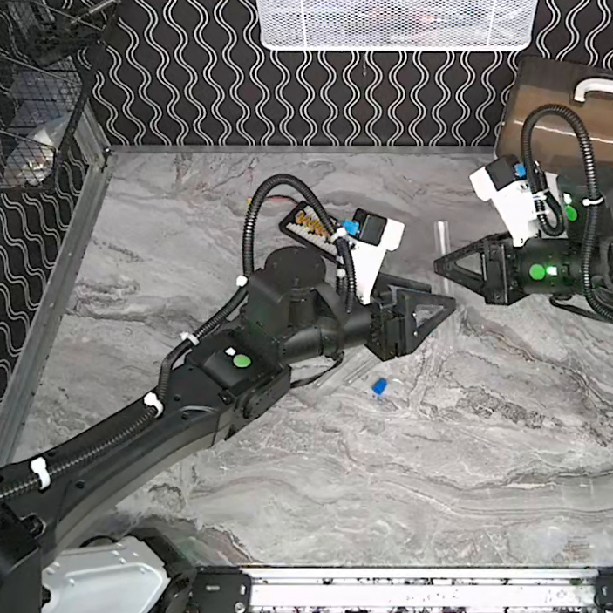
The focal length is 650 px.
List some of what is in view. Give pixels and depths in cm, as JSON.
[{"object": "aluminium front rail", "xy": [287, 611], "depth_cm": 77.2}]
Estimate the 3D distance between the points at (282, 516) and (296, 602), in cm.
9.7
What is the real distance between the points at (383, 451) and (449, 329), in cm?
21.1
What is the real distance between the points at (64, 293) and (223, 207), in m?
0.293
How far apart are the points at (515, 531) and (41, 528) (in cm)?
58.7
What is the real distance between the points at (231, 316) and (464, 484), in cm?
42.7
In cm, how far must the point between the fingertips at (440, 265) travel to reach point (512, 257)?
10.2
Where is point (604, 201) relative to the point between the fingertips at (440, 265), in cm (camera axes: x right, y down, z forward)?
12.2, -6.7, -17.6
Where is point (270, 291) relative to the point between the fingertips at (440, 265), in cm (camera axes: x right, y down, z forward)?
-16.5, 1.2, -16.0
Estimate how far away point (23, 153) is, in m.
0.837
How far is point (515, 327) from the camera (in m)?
0.998
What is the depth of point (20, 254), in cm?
102.3
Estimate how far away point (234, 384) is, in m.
0.570
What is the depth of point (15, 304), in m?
0.998
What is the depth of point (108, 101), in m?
1.198
